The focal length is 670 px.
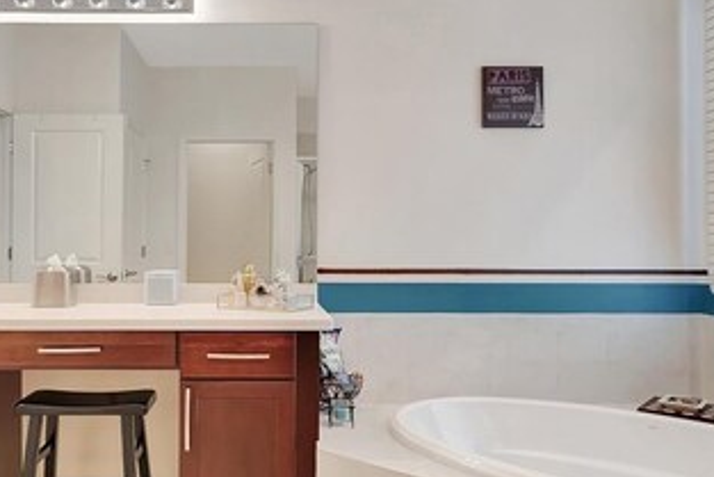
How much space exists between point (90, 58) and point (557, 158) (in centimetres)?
189

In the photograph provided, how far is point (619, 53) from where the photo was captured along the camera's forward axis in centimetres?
280

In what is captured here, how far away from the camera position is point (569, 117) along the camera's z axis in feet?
9.11

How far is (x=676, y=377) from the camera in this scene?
2.83 metres

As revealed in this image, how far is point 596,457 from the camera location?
2499mm

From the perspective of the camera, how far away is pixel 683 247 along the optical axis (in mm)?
2837

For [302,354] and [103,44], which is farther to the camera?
[103,44]

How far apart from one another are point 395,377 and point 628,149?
4.22ft

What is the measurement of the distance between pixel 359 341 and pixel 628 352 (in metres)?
1.06

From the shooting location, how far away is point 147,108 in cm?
251

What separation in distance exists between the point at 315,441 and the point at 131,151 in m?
1.29

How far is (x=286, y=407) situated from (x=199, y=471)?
1.10 feet

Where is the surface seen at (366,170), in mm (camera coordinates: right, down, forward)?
(21, -270, 2669)

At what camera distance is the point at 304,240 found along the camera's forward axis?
2.60 meters

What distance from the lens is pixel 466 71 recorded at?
107 inches

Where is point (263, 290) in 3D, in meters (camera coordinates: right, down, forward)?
(-0.36, 0.20, 2.49)

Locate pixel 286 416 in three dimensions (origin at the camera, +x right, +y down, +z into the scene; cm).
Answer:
(-23, 56, 207)

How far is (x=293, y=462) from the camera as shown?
2.07 metres

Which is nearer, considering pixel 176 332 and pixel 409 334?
pixel 176 332

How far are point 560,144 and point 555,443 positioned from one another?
1.14 meters

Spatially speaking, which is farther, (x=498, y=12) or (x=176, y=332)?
(x=498, y=12)
